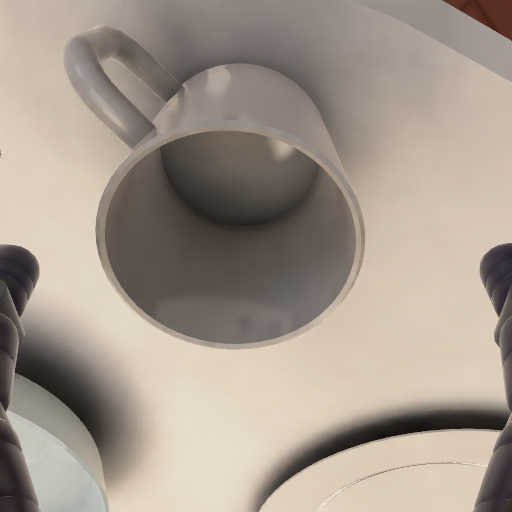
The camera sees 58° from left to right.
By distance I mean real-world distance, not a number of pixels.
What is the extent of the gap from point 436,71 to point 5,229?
24.1cm

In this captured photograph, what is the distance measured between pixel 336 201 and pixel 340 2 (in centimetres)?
8.7

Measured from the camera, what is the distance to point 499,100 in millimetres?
221

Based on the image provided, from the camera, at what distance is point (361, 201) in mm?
251

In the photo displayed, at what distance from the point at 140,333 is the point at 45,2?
0.192 m

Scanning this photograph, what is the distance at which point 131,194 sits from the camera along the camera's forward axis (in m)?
0.183

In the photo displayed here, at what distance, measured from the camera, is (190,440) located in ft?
1.205

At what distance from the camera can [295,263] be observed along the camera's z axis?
20.9cm

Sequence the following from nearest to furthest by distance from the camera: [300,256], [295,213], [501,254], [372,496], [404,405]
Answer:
[501,254]
[300,256]
[295,213]
[404,405]
[372,496]

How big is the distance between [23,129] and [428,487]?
39.9cm

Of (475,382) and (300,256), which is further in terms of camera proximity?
(475,382)

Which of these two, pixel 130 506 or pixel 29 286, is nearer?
pixel 29 286

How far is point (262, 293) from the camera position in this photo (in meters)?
0.203

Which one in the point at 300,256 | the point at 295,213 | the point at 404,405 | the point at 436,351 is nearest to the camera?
the point at 300,256

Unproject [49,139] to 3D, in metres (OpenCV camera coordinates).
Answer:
(-0.104, -0.059, 0.234)

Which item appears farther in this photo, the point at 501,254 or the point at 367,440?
the point at 367,440

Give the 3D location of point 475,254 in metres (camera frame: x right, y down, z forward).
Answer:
(0.127, -0.001, 0.269)

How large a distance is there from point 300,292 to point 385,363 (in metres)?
0.157

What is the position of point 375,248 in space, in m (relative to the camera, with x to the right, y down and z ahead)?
(0.069, -0.004, 0.267)

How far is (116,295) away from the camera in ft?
0.947

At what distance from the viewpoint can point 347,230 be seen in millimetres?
169

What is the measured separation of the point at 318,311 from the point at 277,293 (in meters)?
0.030

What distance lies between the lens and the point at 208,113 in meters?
0.140
